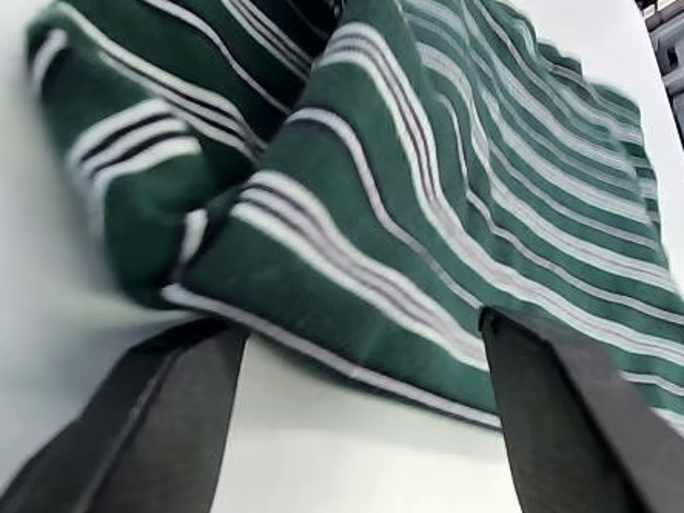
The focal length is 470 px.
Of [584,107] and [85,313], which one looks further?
[584,107]

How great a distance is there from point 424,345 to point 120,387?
74mm

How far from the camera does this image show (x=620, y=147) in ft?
1.082

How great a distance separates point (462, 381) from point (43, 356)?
99 millimetres

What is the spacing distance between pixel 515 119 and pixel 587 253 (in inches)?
3.18

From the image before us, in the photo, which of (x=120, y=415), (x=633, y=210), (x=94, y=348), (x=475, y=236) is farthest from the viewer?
(x=633, y=210)

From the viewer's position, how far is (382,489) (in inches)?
4.78

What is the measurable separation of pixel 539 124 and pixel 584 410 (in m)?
0.244

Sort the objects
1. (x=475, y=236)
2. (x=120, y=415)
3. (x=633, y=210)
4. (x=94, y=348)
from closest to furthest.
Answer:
1. (x=120, y=415)
2. (x=94, y=348)
3. (x=475, y=236)
4. (x=633, y=210)

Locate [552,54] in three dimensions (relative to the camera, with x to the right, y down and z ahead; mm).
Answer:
(151, -145, 326)

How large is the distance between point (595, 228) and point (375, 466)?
0.196 m

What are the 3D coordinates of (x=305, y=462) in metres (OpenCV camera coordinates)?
(-0.008, 0.048, 0.109)

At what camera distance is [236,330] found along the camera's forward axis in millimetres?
82

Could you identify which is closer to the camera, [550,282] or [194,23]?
[194,23]

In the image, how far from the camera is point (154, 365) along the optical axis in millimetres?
70

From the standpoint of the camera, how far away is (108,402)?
0.064 m

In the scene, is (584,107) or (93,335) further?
(584,107)

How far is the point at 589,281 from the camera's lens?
0.225 meters

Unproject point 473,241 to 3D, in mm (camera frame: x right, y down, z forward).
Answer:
(47, -5, 163)

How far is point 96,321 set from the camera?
0.310 feet

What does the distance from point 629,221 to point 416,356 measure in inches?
8.96

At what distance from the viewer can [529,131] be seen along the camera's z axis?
0.250 metres

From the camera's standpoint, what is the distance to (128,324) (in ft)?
0.306
